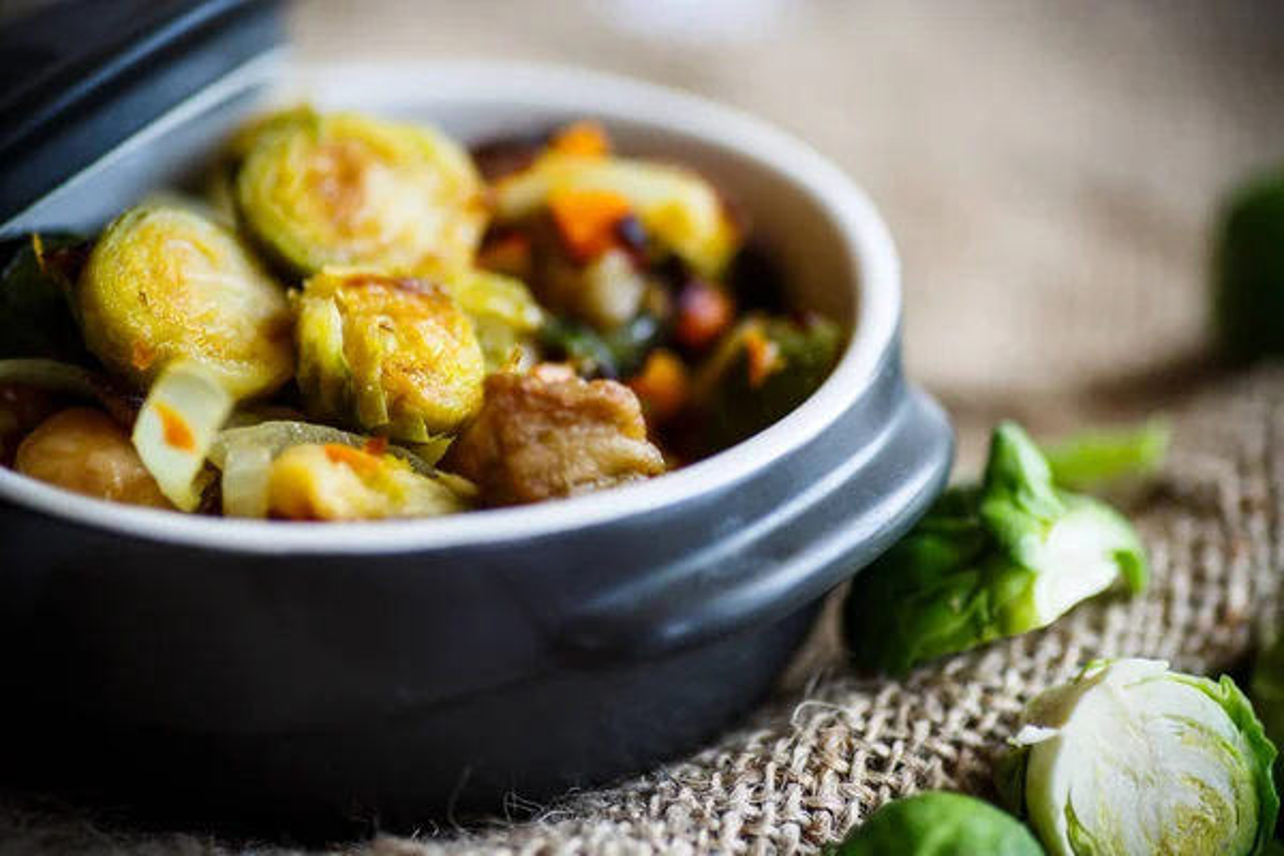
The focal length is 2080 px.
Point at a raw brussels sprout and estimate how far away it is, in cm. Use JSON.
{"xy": [989, 563], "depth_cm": 26.6}
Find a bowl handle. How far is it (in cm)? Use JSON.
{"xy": [786, 546], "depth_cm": 23.8}
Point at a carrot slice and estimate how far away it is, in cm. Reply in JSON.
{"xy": [587, 221], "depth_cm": 28.9}
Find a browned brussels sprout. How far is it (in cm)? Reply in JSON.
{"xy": [360, 195], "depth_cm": 26.8}
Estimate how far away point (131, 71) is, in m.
0.258
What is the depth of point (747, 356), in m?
0.276
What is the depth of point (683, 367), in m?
0.295
